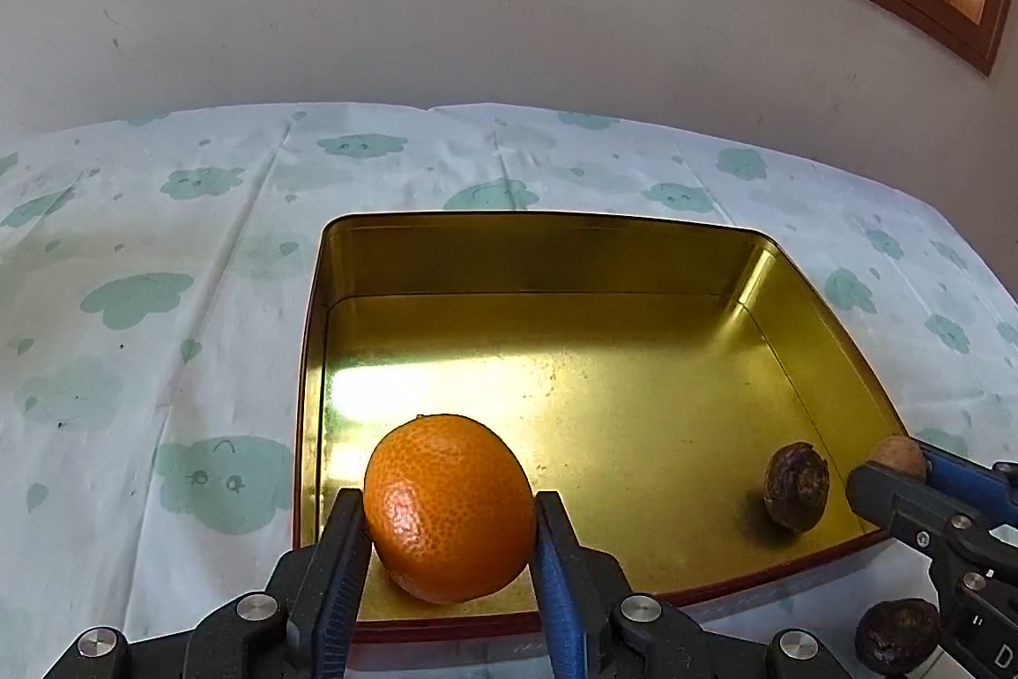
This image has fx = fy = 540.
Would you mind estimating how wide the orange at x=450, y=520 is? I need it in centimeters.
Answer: Approximately 3 centimeters.
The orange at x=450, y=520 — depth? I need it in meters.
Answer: Approximately 0.10 meters.
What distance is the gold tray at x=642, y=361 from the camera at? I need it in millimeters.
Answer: Approximately 252 millimeters.
